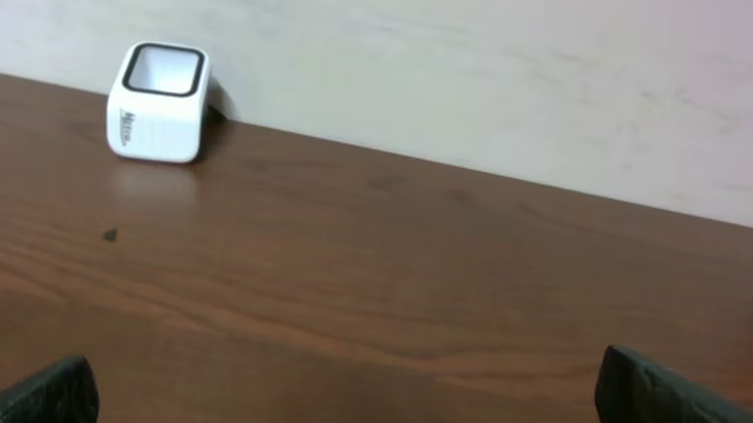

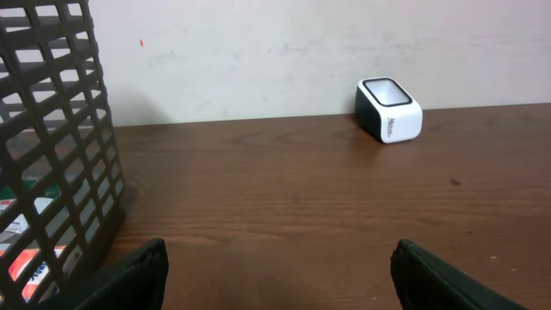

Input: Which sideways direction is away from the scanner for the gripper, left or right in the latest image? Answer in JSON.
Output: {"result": "left"}
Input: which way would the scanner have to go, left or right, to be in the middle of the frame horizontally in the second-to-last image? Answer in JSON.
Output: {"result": "right"}
